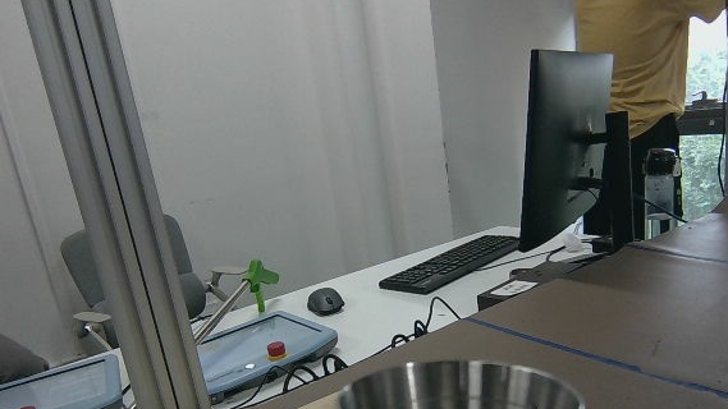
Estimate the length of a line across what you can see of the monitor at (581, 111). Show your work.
True size: about 30.9 cm
Edges: (575, 220), (585, 52)
Apparent size = sqrt((585 - 575)^2 + (220 - 52)^2) = 168 px
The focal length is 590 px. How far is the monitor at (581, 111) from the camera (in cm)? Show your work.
Depth = focal length * true size / apparent size = 590 * 30.9 / 168 = 108.5 cm
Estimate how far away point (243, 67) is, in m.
2.521
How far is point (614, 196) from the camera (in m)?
1.135
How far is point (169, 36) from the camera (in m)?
2.319
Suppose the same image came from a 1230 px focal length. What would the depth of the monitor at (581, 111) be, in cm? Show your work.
Depth = focal length * true size / apparent size = 1230 * 30.9 / 168 = 226.2 cm
